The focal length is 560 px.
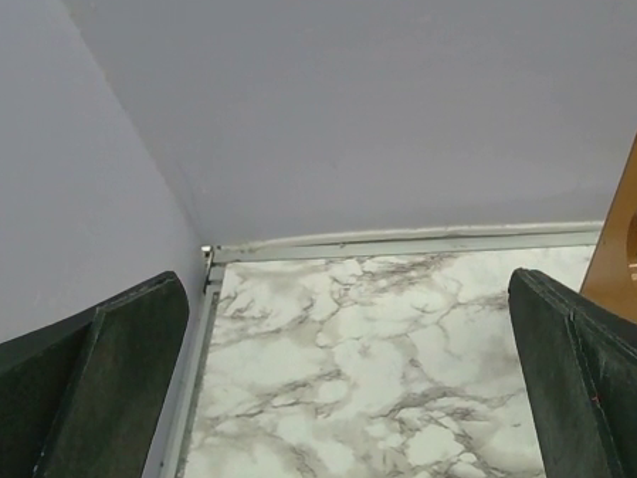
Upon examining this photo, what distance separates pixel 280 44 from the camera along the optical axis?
557 millimetres

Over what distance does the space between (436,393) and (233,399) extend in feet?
0.76

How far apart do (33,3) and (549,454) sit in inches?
21.11

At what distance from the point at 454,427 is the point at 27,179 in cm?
47.2

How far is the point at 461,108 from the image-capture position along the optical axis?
59.9 centimetres

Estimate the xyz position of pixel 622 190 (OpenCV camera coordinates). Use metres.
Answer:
(0.266, -0.042, 0.462)

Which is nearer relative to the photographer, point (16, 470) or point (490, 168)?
point (16, 470)

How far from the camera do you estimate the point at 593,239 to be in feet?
2.31

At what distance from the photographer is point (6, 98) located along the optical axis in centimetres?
45.1

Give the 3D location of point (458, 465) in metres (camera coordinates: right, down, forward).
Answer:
(0.144, 0.233, 0.567)

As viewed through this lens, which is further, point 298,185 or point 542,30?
point 298,185

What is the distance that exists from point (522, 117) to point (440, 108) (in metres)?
0.09

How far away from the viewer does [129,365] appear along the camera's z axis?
11.9 centimetres

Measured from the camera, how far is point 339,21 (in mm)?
531

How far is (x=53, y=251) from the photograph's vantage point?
498mm

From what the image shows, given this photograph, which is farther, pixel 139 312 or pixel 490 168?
pixel 490 168

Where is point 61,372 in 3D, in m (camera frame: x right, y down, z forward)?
(-0.041, 0.021, 0.095)

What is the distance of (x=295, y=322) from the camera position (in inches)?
27.81

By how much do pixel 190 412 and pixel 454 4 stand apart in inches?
20.59

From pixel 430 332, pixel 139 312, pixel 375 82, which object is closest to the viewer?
pixel 139 312

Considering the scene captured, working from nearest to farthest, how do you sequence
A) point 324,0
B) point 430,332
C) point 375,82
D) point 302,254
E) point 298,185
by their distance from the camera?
point 324,0 → point 375,82 → point 430,332 → point 298,185 → point 302,254

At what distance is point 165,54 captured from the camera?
0.57 m

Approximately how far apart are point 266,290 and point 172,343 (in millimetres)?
602
